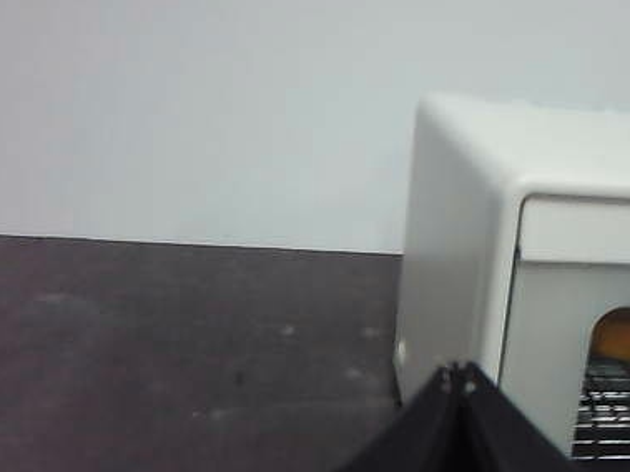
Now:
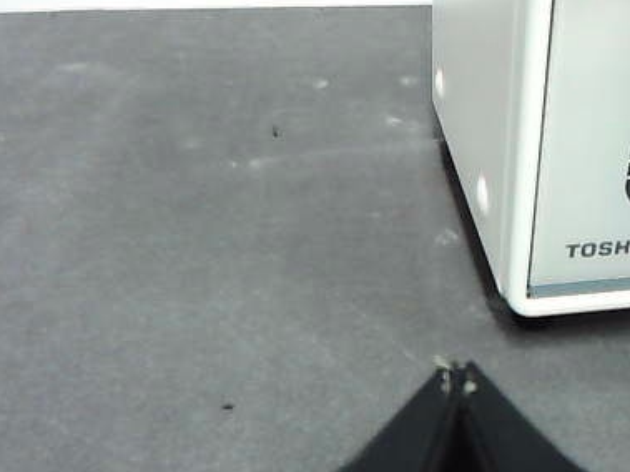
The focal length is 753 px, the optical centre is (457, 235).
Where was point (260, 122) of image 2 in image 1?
[226, 368]
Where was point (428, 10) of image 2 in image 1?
[396, 264]
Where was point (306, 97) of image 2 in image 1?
[272, 343]
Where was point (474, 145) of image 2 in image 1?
hidden
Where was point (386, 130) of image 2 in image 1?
[345, 384]
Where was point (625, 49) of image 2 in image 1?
[566, 371]
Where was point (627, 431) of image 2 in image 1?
out of view
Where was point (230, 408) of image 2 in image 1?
out of view
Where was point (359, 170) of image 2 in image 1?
[317, 426]
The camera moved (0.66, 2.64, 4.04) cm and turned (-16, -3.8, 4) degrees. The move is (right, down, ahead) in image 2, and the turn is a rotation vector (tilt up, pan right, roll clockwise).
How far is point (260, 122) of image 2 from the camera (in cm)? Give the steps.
In image 1: (226, 368)
Lens distortion: small
Corrected for the turn = (226, 368) rotated by (16, 3.8, -4) degrees = (285, 169)
Shift in y = 169 − 122 = 47 px
Pixels from centre = 169 − 235 = -66 px
Depth = (focal length × move down − pixels from centre × move ahead) / shift = (753 × 2.64 − (-66) × 4.04) / 47 = (1987.92 − (-266.64)) / 47 = 2254.56 / 47 = 48.0 cm
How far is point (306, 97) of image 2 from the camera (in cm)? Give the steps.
In image 1: (272, 343)
Lens distortion: small
Corrected for the turn = (272, 343) rotated by (16, 3.8, -4) degrees = (325, 142)
Shift in y = 142 − 97 = 45 px
Pixels from centre = 142 − 235 = -93 px
Depth = (focal length × move down − pixels from centre × move ahead) / shift = (753 × 2.64 − (-93) × 4.04) / 45 = (1987.92 − (-375.72)) / 45 = 2363.64 / 45 = 52.5 cm
